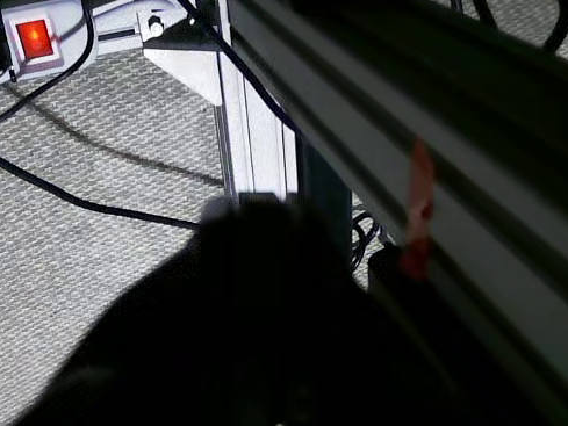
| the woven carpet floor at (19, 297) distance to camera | 25.3 inches. |
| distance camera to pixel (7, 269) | 24.7 inches. |
